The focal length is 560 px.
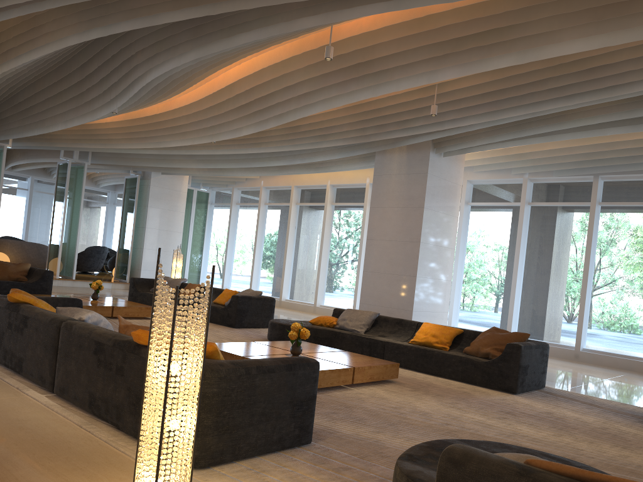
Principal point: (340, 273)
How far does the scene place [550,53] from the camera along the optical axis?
548cm

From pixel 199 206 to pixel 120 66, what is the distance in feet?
33.3

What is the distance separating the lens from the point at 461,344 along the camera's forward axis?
745 centimetres

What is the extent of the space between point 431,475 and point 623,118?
6283mm

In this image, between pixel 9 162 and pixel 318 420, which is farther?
pixel 9 162

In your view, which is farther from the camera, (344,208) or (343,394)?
(344,208)

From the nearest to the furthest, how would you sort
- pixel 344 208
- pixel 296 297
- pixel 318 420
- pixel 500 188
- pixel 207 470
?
pixel 207 470 < pixel 318 420 < pixel 500 188 < pixel 344 208 < pixel 296 297

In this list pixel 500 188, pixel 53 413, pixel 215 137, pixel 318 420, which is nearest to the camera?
pixel 53 413

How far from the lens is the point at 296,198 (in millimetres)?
15963

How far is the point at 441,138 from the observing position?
9805 mm

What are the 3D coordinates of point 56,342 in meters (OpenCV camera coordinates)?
(-2.17, 0.53, 4.25)

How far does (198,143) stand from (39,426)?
28.9 ft

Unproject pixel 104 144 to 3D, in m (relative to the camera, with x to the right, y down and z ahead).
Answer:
(-5.58, -3.04, 13.15)

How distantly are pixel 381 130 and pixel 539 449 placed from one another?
638 centimetres

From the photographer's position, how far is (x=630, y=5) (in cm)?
481

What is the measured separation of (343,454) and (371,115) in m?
6.72

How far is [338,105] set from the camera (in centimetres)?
785

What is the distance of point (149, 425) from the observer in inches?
93.5

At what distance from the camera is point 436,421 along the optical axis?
4.69m

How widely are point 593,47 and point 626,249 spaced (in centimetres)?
602

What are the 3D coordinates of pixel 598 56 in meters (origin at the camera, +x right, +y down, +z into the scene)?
(2.85, -2.40, 6.15)

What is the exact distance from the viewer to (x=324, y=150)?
1167 cm

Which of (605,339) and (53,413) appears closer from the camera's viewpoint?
(53,413)
